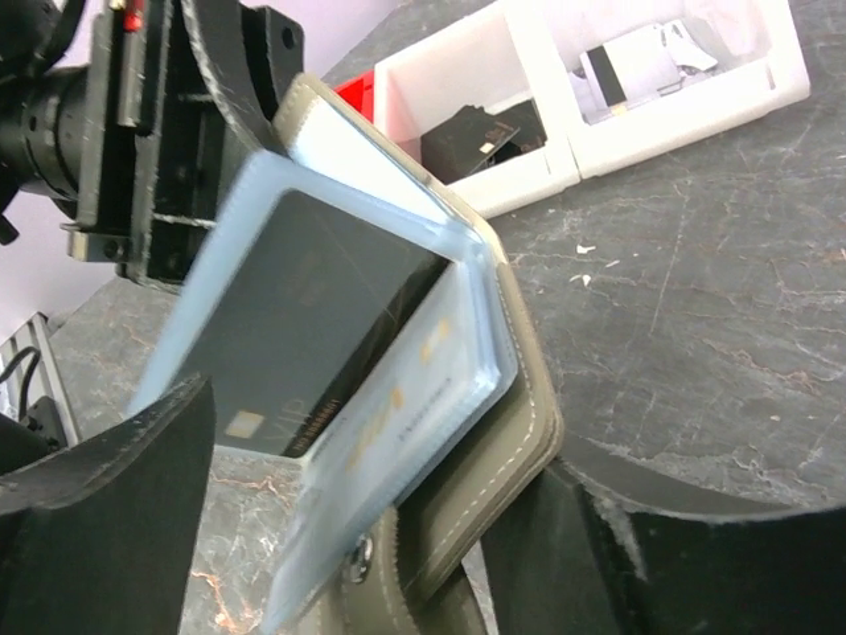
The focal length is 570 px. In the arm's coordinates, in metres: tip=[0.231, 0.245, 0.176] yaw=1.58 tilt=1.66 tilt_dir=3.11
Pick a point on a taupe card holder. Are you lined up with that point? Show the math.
Taupe card holder: pixel (409, 595)
Spot straight below the gripper: (338, 385)
Gap right in the picture ≈ 0.016 m
Gap up in the picture ≈ -0.056 m
Picture right, in the arm's axes = (cos(yaw), sin(yaw)) = (cos(1.58), sin(1.58)) = (-0.009, 1.000)
Picture up, in the arm's axes = (-sin(yaw), cos(yaw)) = (-1.000, -0.009)
Move = gap right × picture right + gap up × picture up = 0.016 × (-0.009, 1.000) + (-0.056) × (-1.000, -0.009) = (0.056, 0.017) m
New position = tip + move = (0.231, 0.245) + (0.056, 0.017) = (0.287, 0.262) m
Length of the move = √(0.056² + 0.017²) = 0.059 m
Lined up (within 0.02 m)? 0.059 ≥ 0.02, so no
